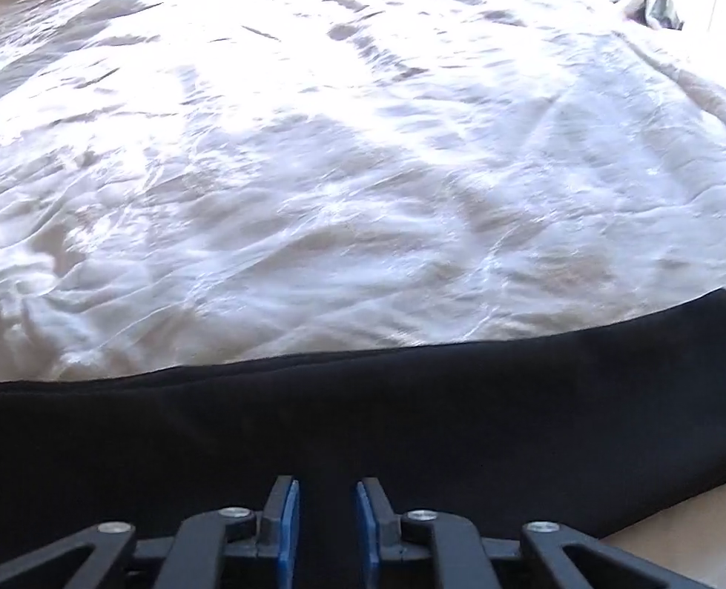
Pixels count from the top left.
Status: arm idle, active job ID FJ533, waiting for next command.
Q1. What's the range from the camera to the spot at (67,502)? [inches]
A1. approximately 8.7 in

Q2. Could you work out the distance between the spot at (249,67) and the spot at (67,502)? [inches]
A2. approximately 17.3 in

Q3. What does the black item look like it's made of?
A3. It looks like soft fabric.

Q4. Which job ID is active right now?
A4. The active job ID is FJ533.

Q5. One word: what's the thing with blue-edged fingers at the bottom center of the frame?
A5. Gripper

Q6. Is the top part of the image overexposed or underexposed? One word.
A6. Overexposed

